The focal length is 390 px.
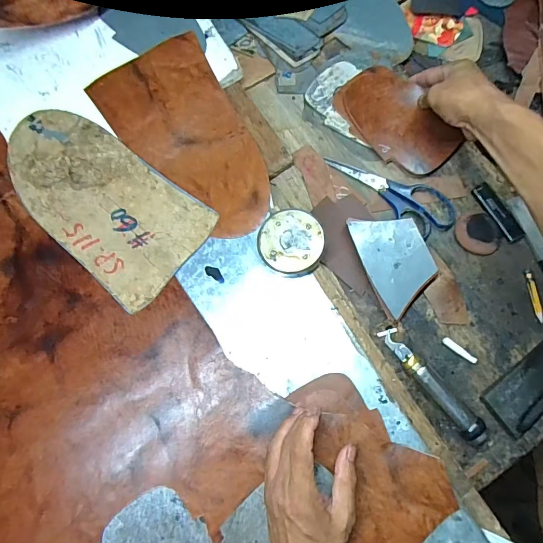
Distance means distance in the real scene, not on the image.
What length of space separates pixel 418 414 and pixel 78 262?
16.87 inches

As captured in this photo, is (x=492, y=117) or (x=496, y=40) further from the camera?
(x=496, y=40)

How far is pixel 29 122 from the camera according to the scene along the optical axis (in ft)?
1.615

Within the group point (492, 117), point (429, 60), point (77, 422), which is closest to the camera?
point (492, 117)

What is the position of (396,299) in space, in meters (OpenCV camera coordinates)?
(0.145, 0.033, 0.446)

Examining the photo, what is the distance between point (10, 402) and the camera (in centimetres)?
43.1

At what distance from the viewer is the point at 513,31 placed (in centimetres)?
53.8

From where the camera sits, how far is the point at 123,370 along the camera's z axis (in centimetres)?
43.8

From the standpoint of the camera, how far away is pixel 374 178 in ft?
1.639

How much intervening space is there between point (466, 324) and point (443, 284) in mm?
54

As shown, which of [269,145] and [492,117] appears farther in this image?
[269,145]

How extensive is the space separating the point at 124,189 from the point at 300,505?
0.402m

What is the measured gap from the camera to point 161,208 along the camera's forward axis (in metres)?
0.483

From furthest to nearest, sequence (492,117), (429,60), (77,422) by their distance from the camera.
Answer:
(429,60) → (77,422) → (492,117)

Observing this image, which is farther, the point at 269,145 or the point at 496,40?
the point at 496,40

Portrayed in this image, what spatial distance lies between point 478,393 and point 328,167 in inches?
12.80

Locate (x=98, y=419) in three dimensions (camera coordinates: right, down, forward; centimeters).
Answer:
(-19.2, 16.4, 42.7)

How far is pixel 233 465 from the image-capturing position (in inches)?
16.10

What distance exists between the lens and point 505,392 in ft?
1.375

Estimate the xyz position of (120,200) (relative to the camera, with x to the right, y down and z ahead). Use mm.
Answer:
(-189, -89, 484)

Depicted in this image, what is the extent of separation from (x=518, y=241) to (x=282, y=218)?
291 millimetres

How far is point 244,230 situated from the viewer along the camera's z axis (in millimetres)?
474

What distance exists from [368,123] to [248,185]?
18.2cm
